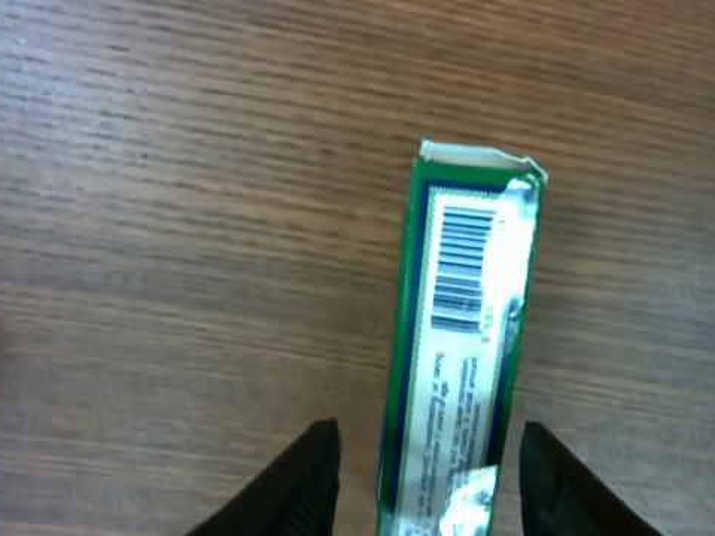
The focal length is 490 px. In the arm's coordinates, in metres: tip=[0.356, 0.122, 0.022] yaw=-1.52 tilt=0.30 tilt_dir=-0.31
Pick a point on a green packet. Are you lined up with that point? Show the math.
Green packet: pixel (474, 201)
Going straight down, the gripper lands at: (427, 444)
Error right in the picture ≈ 0.008 m
Error up in the picture ≈ 0.048 m
Picture right, in the arm's axes = (cos(yaw), sin(yaw)) = (cos(-1.52), sin(-1.52)) = (0.051, -0.999)
Picture up, in the arm's axes = (-sin(yaw), cos(yaw)) = (0.999, 0.051)
Move = error right × picture right + error up × picture up = 0.008 × (0.051, -0.999) + 0.048 × (0.999, 0.051) = (0.048, -0.006) m
New position = tip + move = (0.356, 0.122) + (0.048, -0.006) = (0.404, 0.116) m
Length of the move = √(0.048² + (-0.006)²) = 0.048 m
Lined up (within 0.02 m)? 0.048 ≥ 0.02, so no
